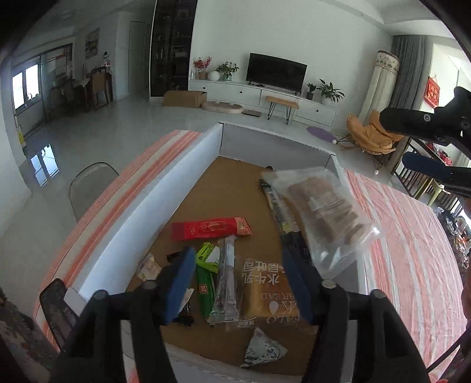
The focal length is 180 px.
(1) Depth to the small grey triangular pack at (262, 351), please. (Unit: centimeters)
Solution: 16.7 centimeters
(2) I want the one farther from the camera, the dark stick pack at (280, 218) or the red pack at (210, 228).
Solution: the dark stick pack
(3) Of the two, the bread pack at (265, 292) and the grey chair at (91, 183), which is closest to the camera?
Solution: the bread pack
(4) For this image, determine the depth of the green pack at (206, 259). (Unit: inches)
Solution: 9.7 inches
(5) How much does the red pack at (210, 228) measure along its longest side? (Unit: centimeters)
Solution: 12.8 centimeters
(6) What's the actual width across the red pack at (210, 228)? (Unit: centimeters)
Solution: 3.0 centimeters
